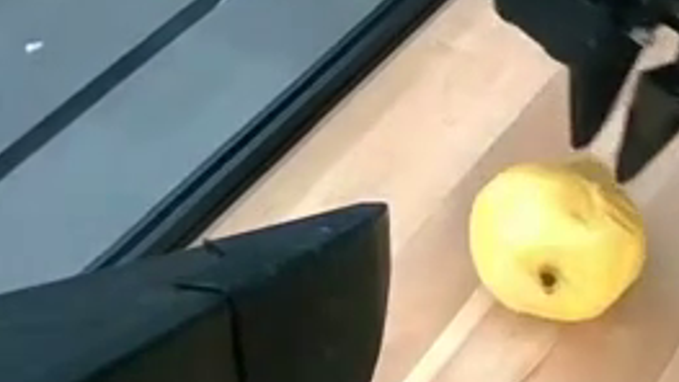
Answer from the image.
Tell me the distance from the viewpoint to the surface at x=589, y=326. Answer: 407 millimeters
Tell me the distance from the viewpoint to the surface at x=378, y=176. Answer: 506 millimeters
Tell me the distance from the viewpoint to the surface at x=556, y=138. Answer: 497 millimeters
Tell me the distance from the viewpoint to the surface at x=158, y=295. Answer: 66 millimeters
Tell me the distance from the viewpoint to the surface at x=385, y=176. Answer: 505 millimeters
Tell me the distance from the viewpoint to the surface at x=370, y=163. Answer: 515 millimeters
